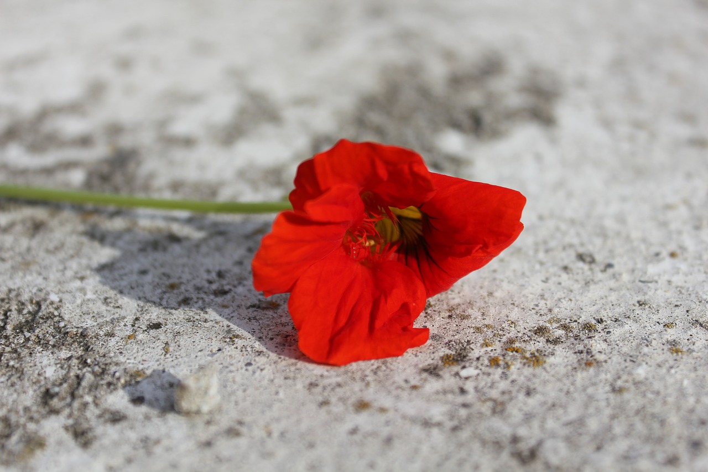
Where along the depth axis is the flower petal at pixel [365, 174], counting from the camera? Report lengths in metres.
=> 0.145 metres
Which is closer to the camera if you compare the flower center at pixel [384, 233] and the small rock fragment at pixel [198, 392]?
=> the small rock fragment
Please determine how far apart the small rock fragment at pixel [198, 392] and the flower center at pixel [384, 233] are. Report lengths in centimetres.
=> 4.9 centimetres
